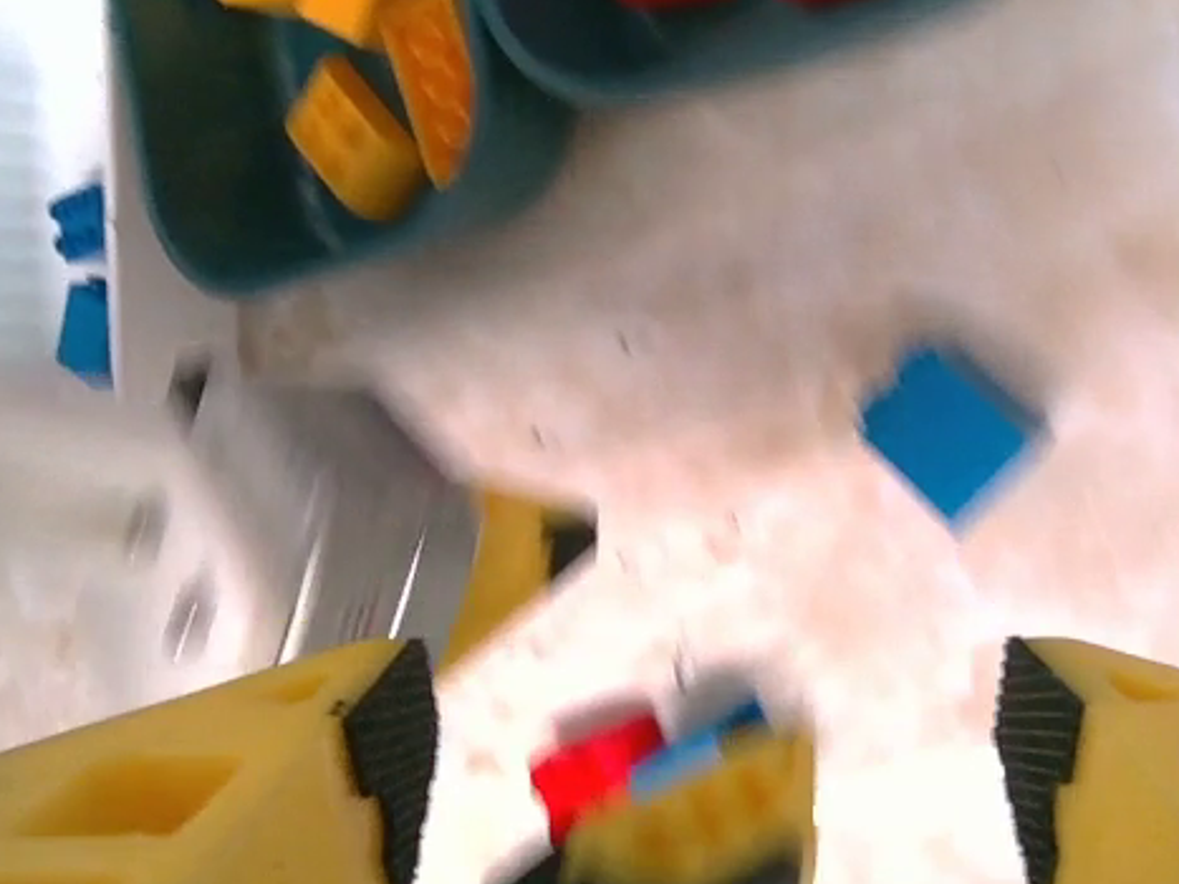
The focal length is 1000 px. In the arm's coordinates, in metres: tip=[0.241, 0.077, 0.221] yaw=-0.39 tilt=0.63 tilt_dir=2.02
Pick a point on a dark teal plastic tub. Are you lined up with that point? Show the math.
Dark teal plastic tub: at (243, 213)
Spot straight below the gripper: (1071, 402)
Offset right in the image ≈ -0.298 m
Offset up in the image ≈ 0.061 m
Image right, in the arm's axes = (cos(yaw), sin(yaw)) = (cos(-0.39), sin(-0.39)) = (0.925, -0.380)
Image up, in the arm's axes = (-sin(yaw), cos(yaw)) = (0.380, 0.925)
Move = offset right × image right + offset up × image up = -0.298 × (0.925, -0.380) + 0.061 × (0.380, 0.925) = (-0.252, 0.170) m
New position = tip + move = (0.241, 0.077) + (-0.252, 0.170) = (-0.011, 0.247) m
Distance to move = √((-0.252)² + 0.170²) = 0.304 m
Lined up (within 0.02 m)? 0.304 ≥ 0.02, so no
